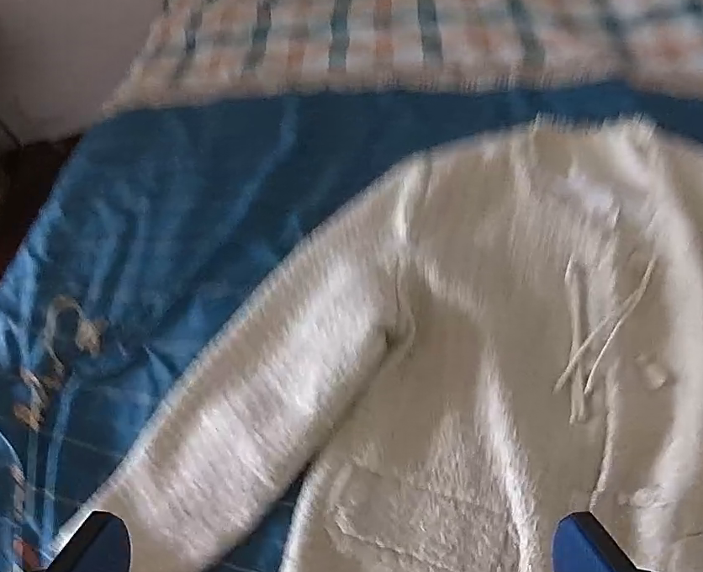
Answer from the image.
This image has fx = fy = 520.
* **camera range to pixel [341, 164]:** 60.6 centimeters
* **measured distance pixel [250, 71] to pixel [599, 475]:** 73.2 centimeters
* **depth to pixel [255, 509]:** 40.2 centimeters
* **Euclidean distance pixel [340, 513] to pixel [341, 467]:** 3.9 centimeters
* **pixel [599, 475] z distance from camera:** 34.4 centimeters
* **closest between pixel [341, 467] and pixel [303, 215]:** pixel [341, 467]
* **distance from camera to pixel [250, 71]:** 76.4 centimeters
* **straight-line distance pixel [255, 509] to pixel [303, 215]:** 31.9 centimeters
